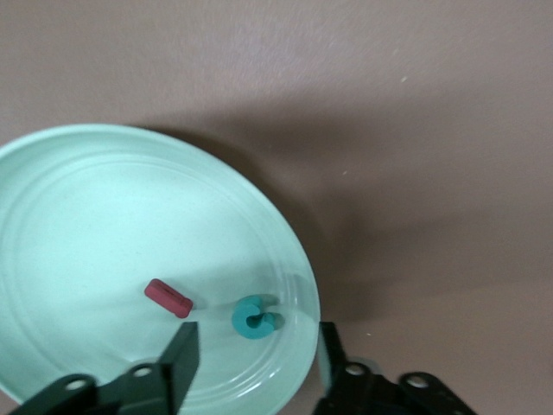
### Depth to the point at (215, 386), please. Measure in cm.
20.5

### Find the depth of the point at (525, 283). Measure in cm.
18.8

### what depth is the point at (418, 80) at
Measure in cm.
15.5

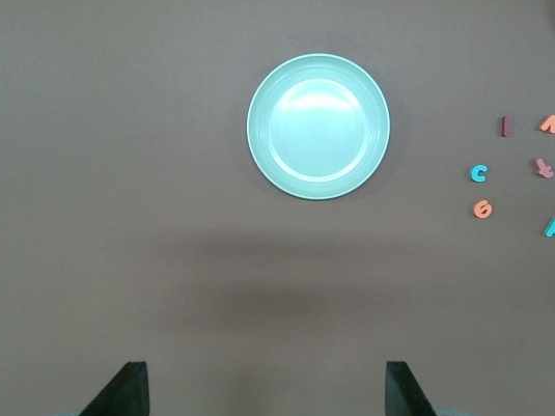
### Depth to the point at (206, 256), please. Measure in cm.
61.8

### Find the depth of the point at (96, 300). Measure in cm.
63.8

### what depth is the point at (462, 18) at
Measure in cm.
54.7

